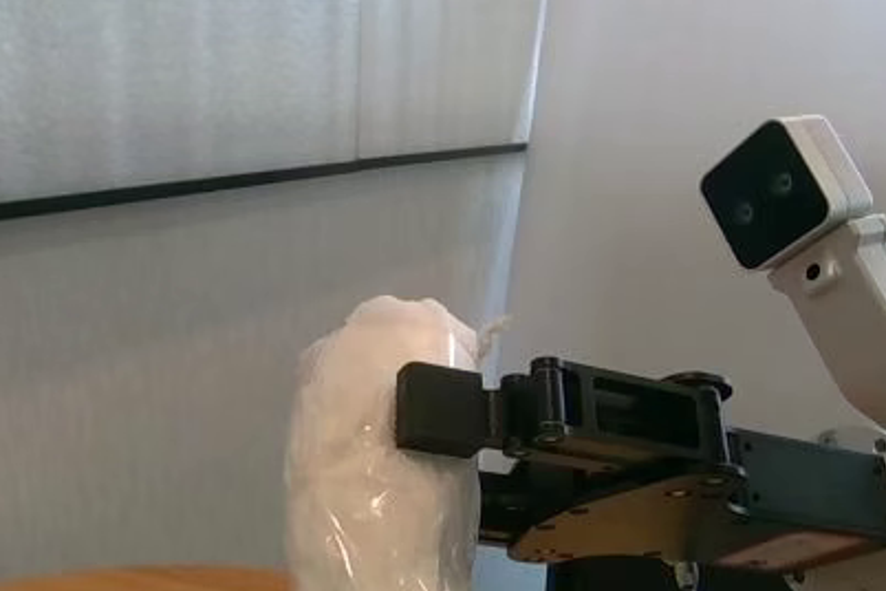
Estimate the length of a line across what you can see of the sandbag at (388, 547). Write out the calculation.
Actual size ≈ 4.2 cm
Edges: (285, 547), (474, 547)
Size in the image = 474 − 285 = 189 px
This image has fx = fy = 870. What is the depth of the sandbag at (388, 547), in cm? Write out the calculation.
Distance = focal length × actual size ÷ size in the image = 870 × 4.2 ÷ 189 = 19.3 cm
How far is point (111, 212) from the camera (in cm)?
65.1
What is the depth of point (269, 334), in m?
0.852
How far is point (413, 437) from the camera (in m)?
0.184
